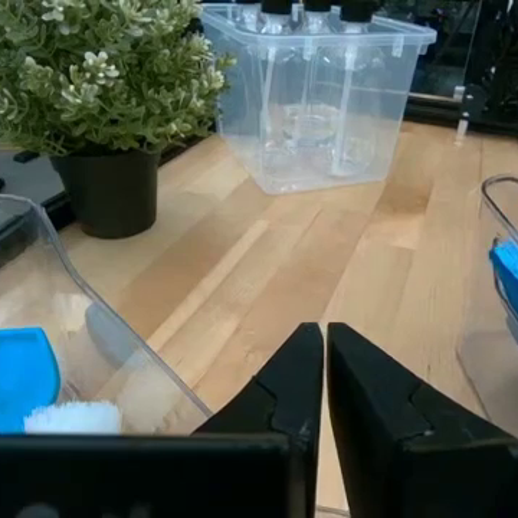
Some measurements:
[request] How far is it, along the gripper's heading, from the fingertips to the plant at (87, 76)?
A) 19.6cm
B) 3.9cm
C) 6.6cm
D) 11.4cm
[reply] A
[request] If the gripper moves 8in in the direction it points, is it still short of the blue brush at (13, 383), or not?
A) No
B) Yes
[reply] A
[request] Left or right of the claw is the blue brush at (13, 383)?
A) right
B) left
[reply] B
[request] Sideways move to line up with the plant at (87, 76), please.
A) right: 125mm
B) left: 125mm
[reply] B
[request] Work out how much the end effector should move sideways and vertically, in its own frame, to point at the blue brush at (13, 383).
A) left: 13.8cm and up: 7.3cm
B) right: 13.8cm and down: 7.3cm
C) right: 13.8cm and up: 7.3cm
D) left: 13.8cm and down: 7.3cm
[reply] D
